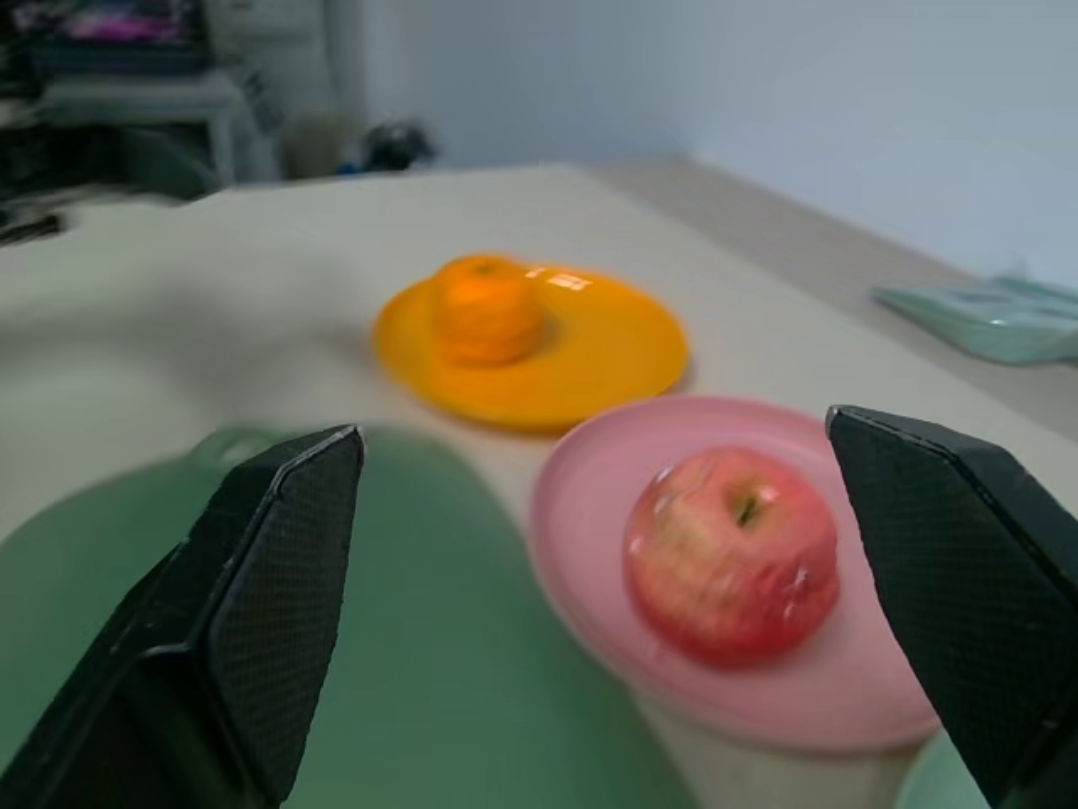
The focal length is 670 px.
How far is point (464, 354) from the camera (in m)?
0.404
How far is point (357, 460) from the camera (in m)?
0.100
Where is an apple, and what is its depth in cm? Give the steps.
Location: (731, 538)
Opposite edges: (725, 448), (737, 667)
Apparent span = √((737 - 725)² + (667 - 448)²) = 219 px
Real span ≈ 8.4 cm
Depth = focal length × real span / apparent span = 670 × 8.4 / 219 = 25.7 cm
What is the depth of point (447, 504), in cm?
31.8
